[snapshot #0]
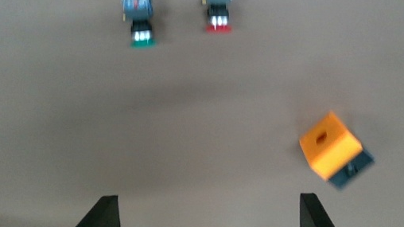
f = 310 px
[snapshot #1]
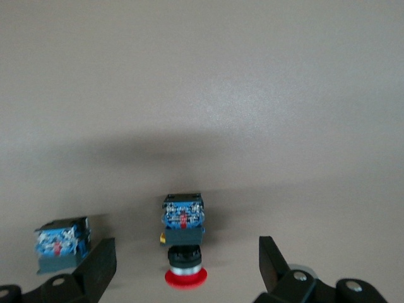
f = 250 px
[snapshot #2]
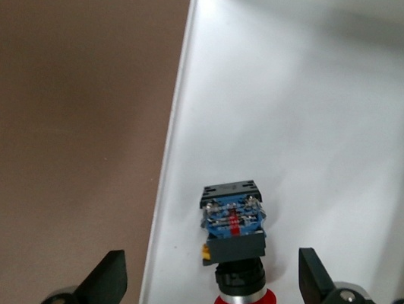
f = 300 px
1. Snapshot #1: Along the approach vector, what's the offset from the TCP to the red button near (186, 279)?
43 mm.
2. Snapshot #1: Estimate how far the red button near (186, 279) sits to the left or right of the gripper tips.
Left 4 mm.
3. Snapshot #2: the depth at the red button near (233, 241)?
179 mm.
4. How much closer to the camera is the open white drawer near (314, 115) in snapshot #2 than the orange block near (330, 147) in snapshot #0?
208 mm.
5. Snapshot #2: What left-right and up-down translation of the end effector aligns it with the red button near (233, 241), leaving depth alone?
Right 12 mm, up 1 mm.
